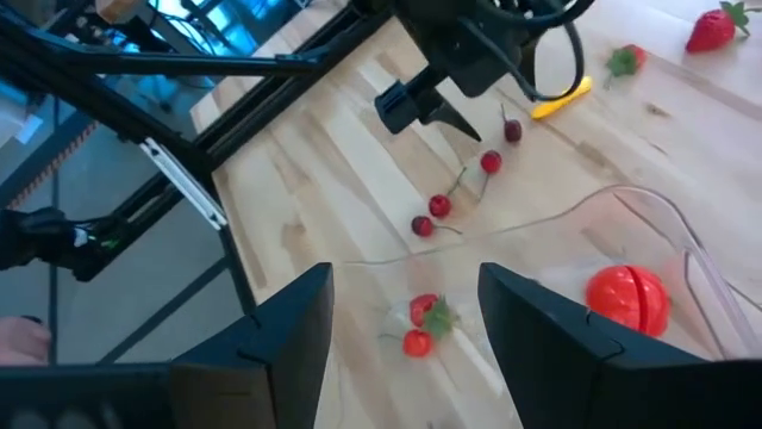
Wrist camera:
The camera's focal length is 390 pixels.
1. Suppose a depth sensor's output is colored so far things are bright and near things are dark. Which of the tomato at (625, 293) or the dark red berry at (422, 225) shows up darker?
The tomato.
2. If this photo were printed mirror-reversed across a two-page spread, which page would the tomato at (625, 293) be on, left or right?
Left.
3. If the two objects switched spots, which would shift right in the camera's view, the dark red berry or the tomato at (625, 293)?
The dark red berry.
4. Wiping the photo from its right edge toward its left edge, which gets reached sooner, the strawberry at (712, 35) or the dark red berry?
The strawberry.
